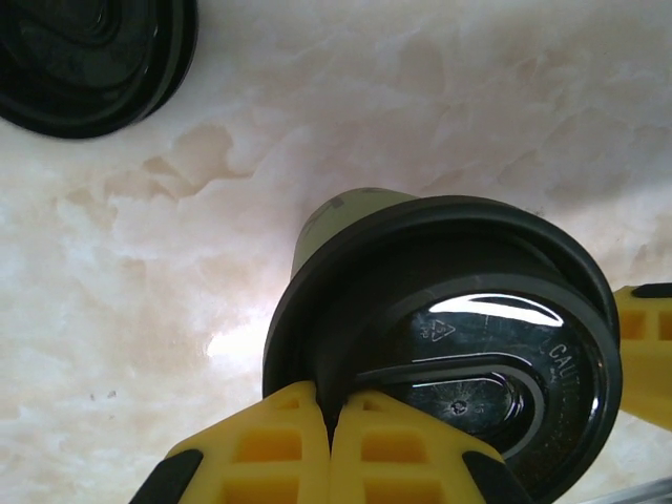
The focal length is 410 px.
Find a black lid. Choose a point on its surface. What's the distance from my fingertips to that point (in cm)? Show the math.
Where the fingertips would meet: pixel (332, 406), depth: about 9.4 cm
Black lid: pixel (460, 307), depth: about 8.1 cm
Ahead = object depth - fingertip depth = 8.1 - 9.4 = -1.3 cm
Right of the fingertips: about 2.5 cm
Down from the fingertips: about -2.4 cm
Distance = sqrt(ahead^2 + right^2 + down^2) = sqrt((-1.3)^2 + 2.5^2 + (-2.4)^2) = 3.7 cm
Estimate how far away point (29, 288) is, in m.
0.188
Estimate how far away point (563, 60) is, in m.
0.184
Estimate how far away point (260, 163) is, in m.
0.183
